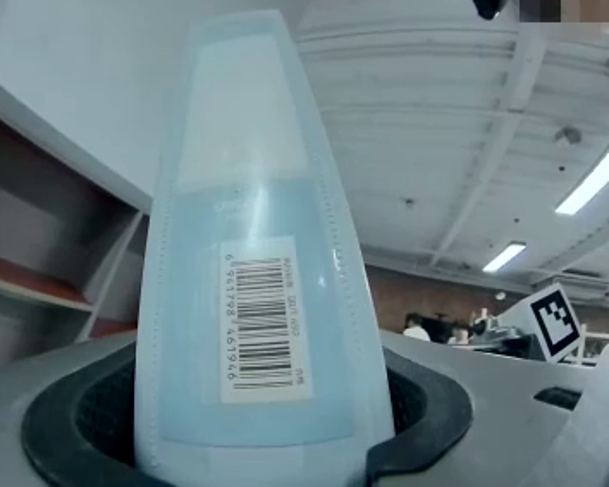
[INFO] point x=310, y=276 distance from lens: 8.8cm
[INFO] point x=353, y=355 camera depth: 8.2cm
[INFO] farther one between point x=138, y=264 and point x=131, y=126: Point x=138, y=264
[INFO] far object point x=348, y=152 vs point x=171, y=296: Point x=348, y=152
[INFO] range to point x=344, y=86: 188.3cm
[INFO] est. distance point x=171, y=296 to point x=138, y=264: 64.5cm
